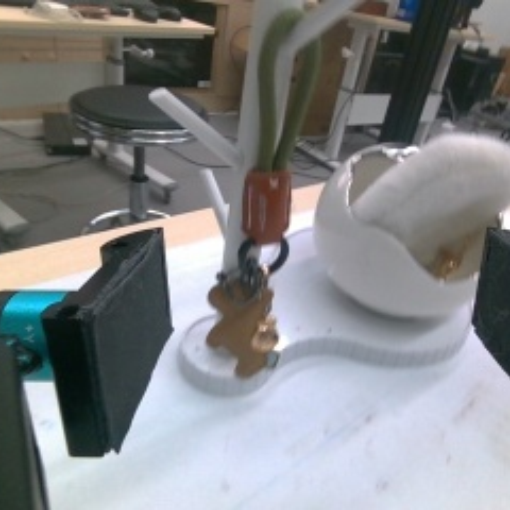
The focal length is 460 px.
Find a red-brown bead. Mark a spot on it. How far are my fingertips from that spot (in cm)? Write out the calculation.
Where the fingertips would meet: at (322, 285), depth ≈ 11.4 cm
Red-brown bead: at (264, 202), depth ≈ 21.0 cm
Ahead = object depth - fingertip depth = 21.0 - 11.4 = 9.6 cm
Right of the fingertips ≈ -1.8 cm
Down from the fingertips ≈ -3.1 cm
Total distance = √(ahead² + right² + down²) = √(9.6² + (-1.8)² + (-3.1)²) = 10.2 cm
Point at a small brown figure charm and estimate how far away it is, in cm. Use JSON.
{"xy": [243, 324], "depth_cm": 24.9}
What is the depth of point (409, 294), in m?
0.298
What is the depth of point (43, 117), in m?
2.109
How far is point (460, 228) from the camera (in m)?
0.305
